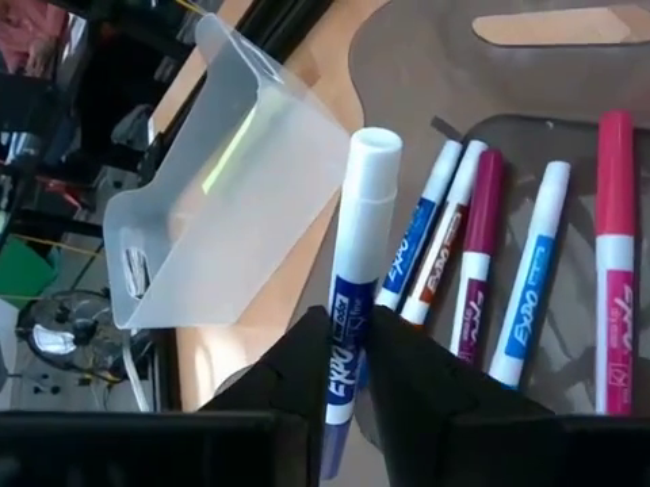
* **viewer distance to the blue marker @ (356, 257):** 9 cm
* **depth margin pixel (0, 333) over pixel (182, 295):** 300 cm
* **true distance pixel (629, 80) to the blue marker @ (356, 257):** 15 cm
* **greater camera distance (pixel (554, 368), pixel (503, 223)):** pixel (503, 223)
* **pixel (629, 80) range from camera:** 17 cm
* **nearer the camera, pixel (547, 399) or pixel (29, 106):** pixel (547, 399)
